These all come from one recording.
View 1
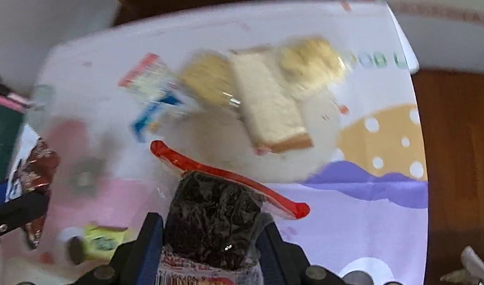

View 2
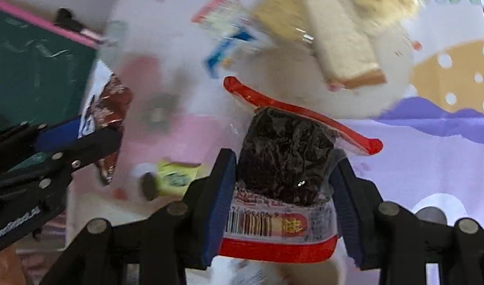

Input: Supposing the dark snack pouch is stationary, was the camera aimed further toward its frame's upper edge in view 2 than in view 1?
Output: no
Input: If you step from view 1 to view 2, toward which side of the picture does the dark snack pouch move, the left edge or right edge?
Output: right edge
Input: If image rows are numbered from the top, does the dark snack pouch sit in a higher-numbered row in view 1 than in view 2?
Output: yes
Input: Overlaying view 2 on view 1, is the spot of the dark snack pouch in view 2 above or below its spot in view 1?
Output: above
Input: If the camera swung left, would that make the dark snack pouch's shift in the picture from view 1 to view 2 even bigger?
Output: yes
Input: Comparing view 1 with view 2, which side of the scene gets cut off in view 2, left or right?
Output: right
